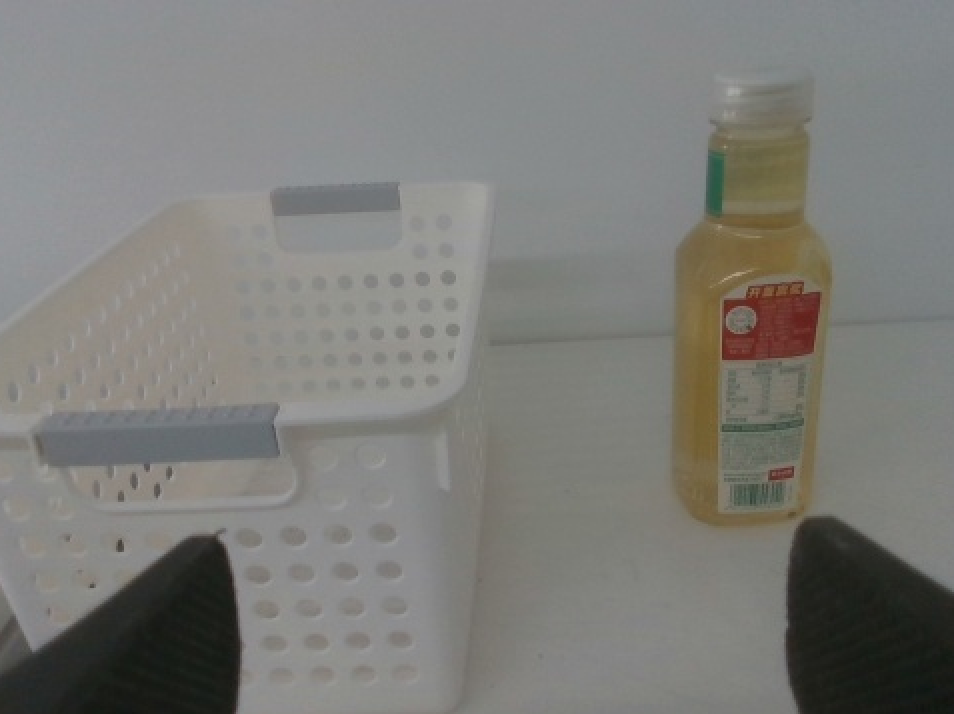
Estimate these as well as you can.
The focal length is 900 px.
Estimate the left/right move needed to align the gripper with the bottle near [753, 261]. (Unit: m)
0.105 m right, approximately.
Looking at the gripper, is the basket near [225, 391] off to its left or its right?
The answer is left.
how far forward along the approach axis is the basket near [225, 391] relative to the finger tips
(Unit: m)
Roughly 0.396 m ahead of the tips.
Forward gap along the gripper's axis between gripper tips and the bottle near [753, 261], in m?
It's 0.256 m.
